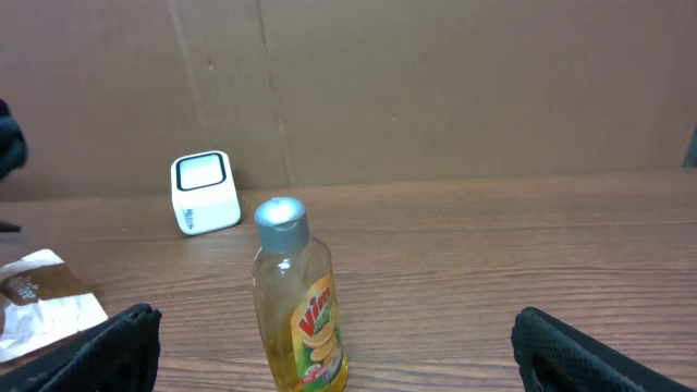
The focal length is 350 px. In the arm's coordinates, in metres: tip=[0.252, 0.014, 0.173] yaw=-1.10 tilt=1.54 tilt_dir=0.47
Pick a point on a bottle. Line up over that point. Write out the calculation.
Bottle: pixel (294, 292)
Where the gripper would land: below the image
Error right in the image ≈ -0.040 m
Error up in the image ≈ 0.104 m
Image right, in the arm's axes = (cos(yaw), sin(yaw)) = (cos(-1.10), sin(-1.10)) = (0.454, -0.891)
Image up, in the arm's axes = (-sin(yaw), cos(yaw)) = (0.891, 0.454)
Move = error right × image right + error up × image up = -0.040 × (0.454, -0.891) + 0.104 × (0.891, 0.454) = (0.075, 0.083) m
Target = tip + move = (0.252, 0.014) + (0.075, 0.083) = (0.327, 0.097) m
Length of the move = √(0.075² + 0.083²) = 0.112 m
Lined up before the move (within 0.02 m)? 0.112 ≥ 0.02, so no
